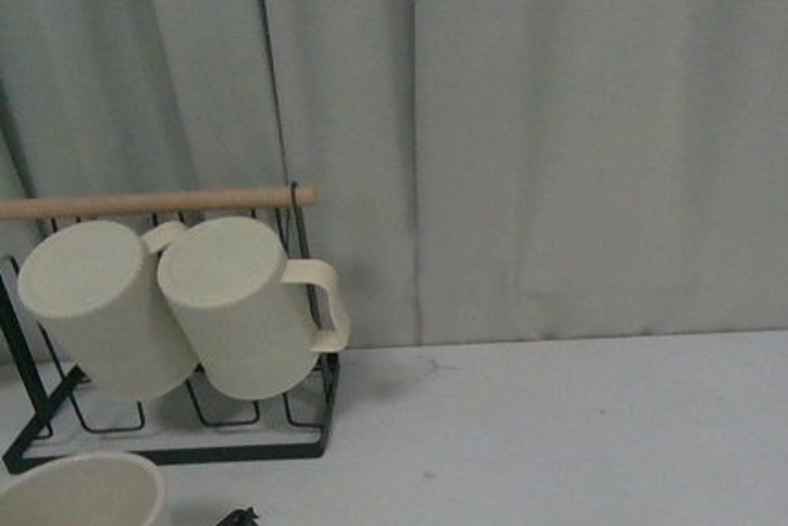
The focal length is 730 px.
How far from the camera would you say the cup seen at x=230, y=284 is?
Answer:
0.421 m
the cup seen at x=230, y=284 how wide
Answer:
0.093 m
